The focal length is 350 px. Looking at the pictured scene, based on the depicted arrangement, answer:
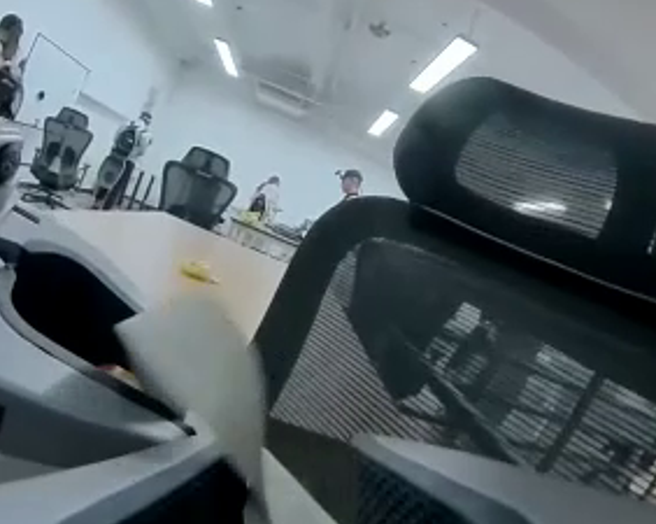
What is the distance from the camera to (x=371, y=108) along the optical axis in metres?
5.629

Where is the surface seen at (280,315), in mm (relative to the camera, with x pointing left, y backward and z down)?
(48, -353, 55)

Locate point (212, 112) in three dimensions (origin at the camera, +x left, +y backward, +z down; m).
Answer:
(1.911, -5.491, -2.541)

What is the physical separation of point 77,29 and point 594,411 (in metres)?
5.109

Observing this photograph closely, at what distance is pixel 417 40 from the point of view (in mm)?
3804

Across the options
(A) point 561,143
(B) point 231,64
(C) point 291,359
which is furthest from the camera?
(B) point 231,64

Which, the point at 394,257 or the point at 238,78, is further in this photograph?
the point at 238,78

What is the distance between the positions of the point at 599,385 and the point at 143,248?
2.824 feet

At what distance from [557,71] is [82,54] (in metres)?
5.498

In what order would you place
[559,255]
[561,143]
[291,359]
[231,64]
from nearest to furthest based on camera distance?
[559,255] → [561,143] → [291,359] → [231,64]

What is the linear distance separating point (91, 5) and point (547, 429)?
526.1 cm

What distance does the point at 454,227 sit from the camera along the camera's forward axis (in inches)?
11.08

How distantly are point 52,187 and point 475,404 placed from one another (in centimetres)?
416.1

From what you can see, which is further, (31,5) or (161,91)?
(161,91)

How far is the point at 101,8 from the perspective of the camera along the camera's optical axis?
3.307 metres

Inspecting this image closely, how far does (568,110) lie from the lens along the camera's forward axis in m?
0.273

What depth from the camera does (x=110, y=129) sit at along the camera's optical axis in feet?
15.198

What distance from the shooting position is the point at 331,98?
560.0 cm

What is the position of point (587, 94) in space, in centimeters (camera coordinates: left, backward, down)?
(-293.0, -331.1, -185.7)

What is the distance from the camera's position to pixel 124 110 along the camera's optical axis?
4754 mm

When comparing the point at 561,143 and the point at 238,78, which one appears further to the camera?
the point at 238,78

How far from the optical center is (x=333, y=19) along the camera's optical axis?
3.907 m

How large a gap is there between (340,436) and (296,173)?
5.590 metres
